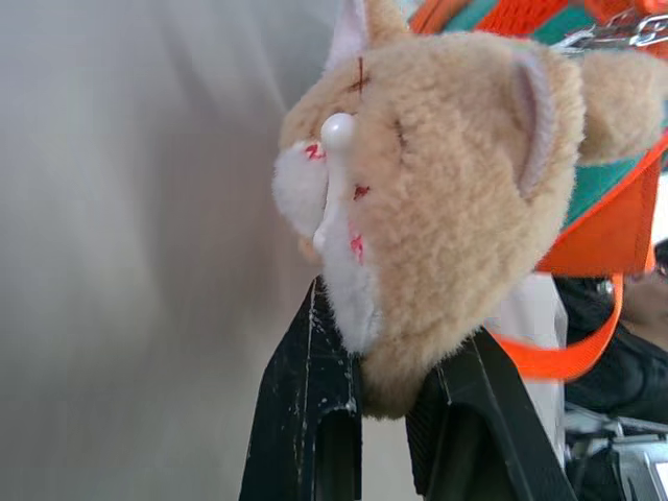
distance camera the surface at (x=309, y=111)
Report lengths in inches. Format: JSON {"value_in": 3.1}
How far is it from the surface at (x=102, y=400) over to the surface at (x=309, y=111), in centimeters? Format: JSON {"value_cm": 7.1}
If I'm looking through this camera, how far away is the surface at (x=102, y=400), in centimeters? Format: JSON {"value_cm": 8.3}
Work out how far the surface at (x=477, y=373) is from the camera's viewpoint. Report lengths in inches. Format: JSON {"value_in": 2.4}
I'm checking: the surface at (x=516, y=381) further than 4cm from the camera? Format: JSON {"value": true}
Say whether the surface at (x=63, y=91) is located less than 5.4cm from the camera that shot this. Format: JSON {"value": false}
